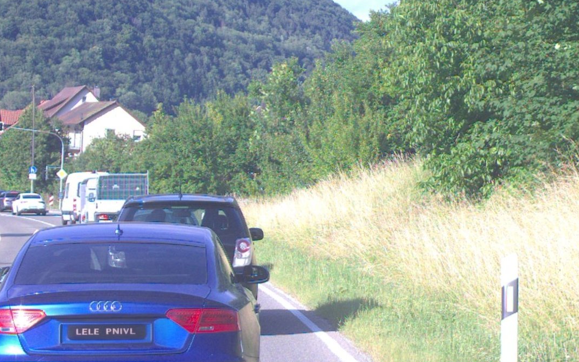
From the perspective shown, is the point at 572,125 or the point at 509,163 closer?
the point at 572,125

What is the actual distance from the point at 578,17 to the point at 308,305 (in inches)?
376

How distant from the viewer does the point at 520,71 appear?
35283 mm

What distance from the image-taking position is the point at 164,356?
10745 millimetres

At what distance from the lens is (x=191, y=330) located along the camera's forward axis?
10776 mm

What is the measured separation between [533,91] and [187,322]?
3034cm

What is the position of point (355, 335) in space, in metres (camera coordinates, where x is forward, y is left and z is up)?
(21.22, -0.75, -1.75)

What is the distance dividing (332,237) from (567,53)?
908 centimetres

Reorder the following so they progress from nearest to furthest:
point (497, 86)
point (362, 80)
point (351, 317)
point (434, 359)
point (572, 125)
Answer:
point (434, 359)
point (351, 317)
point (572, 125)
point (497, 86)
point (362, 80)

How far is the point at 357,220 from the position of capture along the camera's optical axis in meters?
41.2

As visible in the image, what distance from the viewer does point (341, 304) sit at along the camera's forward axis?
25.2 meters

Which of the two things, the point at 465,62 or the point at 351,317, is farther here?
the point at 465,62

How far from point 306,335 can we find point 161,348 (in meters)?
10.5

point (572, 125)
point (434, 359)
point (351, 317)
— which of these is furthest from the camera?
point (572, 125)

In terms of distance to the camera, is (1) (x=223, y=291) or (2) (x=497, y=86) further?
(2) (x=497, y=86)

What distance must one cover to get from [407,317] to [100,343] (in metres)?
10.7

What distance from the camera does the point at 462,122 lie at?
42.5 m

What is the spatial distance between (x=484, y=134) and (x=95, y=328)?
107 ft

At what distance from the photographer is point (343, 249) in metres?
38.1

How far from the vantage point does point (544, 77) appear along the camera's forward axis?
35.4 metres

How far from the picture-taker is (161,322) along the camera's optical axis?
35.3 feet

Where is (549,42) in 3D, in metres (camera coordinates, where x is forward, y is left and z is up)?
(33.91, -4.74, 2.50)

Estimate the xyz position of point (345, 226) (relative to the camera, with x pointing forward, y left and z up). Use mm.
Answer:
(41041, -1252, -998)
